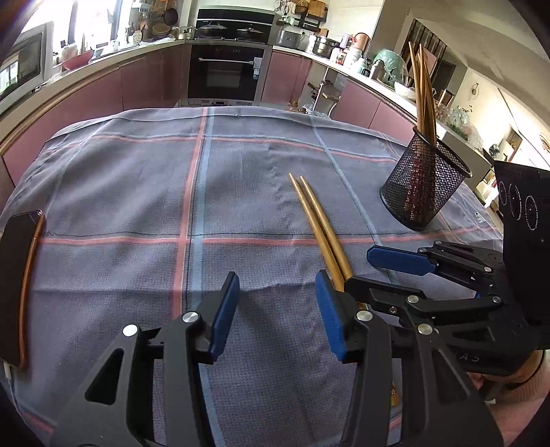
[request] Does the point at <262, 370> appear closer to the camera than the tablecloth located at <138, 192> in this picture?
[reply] Yep
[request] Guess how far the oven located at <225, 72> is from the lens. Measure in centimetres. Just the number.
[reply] 177.5
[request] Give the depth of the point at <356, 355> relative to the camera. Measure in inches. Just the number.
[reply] 2.5
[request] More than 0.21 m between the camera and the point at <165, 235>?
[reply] Nope
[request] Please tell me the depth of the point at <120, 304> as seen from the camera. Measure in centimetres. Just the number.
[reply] 9.8
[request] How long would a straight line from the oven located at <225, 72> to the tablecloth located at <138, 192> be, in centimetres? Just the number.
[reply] 227.7
